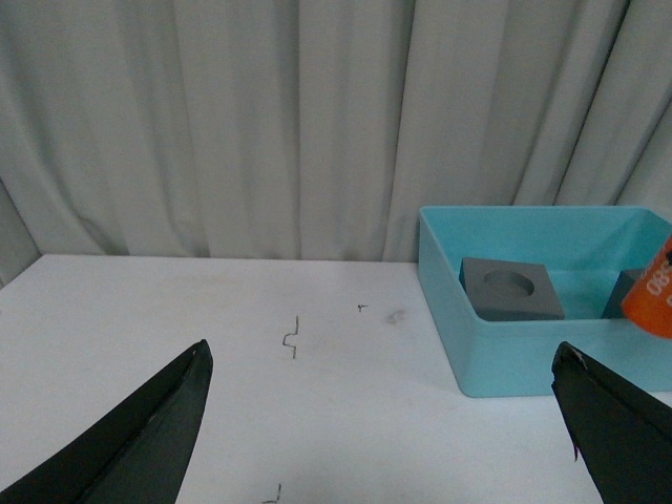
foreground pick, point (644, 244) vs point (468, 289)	point (468, 289)
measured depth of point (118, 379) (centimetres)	42.9
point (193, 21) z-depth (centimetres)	43.3
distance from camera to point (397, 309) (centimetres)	52.7
